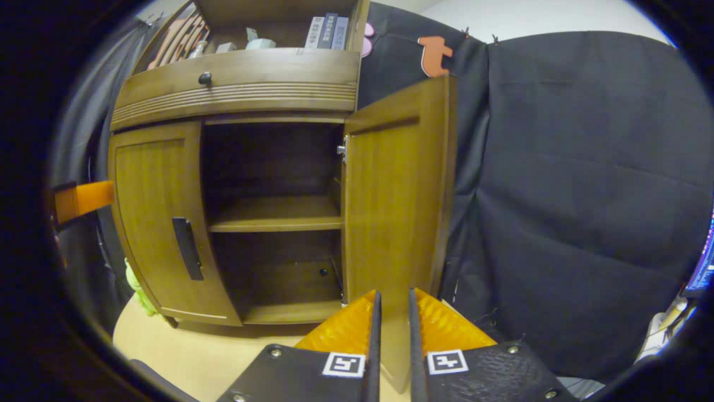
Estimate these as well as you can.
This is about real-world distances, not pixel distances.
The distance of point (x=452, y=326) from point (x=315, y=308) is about 0.50 m.
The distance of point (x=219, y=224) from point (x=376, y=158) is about 0.32 m.
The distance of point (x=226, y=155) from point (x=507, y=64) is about 1.21 m.
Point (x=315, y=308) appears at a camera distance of 0.50 m.
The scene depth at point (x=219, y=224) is 0.37 m.
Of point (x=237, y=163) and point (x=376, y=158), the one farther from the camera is point (x=237, y=163).
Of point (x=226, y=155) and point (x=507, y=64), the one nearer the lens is point (x=226, y=155).
